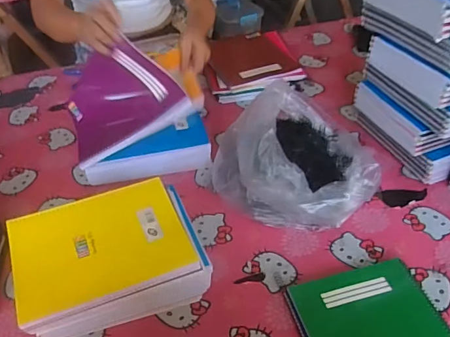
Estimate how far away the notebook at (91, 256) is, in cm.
63.6
